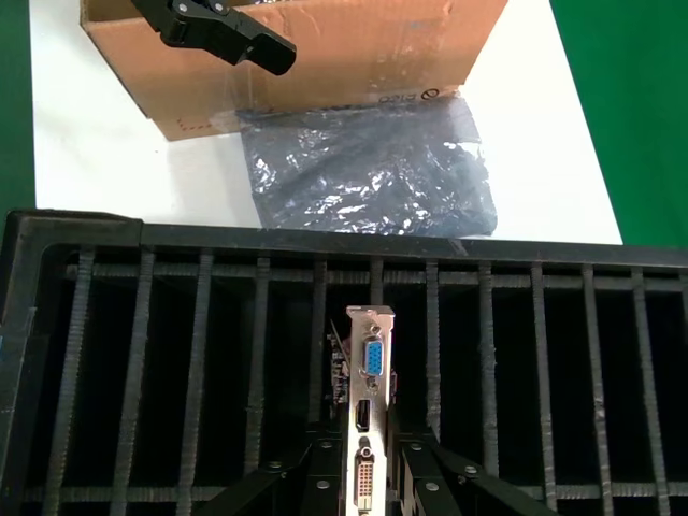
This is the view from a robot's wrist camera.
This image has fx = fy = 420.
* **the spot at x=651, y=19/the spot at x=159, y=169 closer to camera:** spot at x=159, y=169
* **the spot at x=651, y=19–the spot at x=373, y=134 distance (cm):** 58.6
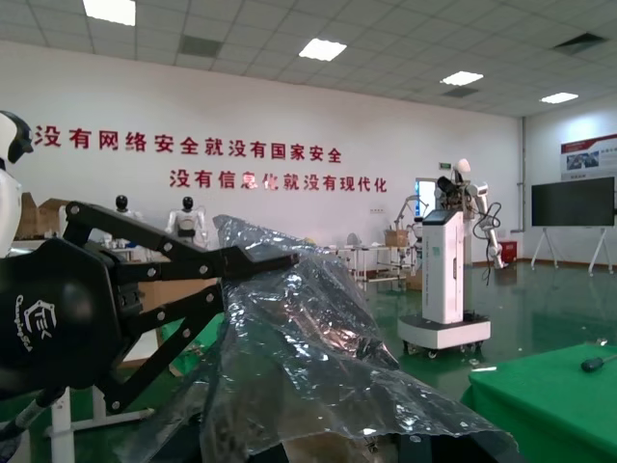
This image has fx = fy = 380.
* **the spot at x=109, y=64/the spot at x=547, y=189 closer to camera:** spot at x=109, y=64
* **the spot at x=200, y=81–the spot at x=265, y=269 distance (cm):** 633.0
